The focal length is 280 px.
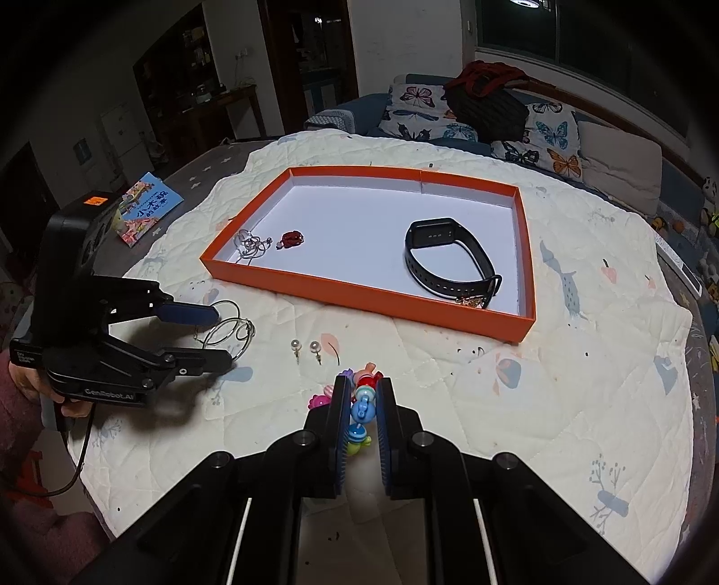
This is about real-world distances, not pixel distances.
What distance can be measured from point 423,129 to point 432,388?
5.080 feet

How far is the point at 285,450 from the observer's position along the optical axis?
0.068 meters

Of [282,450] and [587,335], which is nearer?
[282,450]

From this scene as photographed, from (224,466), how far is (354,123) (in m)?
1.519

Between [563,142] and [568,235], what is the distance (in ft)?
4.591

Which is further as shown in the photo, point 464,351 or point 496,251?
point 496,251

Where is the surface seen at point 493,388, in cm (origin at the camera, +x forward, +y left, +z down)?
(16.2, -8.7, 5.1)

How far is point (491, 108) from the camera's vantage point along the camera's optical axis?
41.23 inches

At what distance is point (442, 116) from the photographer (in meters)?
1.242

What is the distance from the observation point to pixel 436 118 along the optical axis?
1241 mm

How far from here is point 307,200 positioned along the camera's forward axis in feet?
1.068

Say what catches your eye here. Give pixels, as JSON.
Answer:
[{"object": "candy-bead bracelet", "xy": [359, 402]}]

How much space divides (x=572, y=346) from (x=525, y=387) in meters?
0.062

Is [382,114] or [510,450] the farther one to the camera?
[382,114]

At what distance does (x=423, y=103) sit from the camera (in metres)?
1.263

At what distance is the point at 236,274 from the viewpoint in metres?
0.237

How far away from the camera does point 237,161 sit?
0.500m

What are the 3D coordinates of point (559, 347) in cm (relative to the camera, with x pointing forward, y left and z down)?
(17.1, -15.3, 2.8)
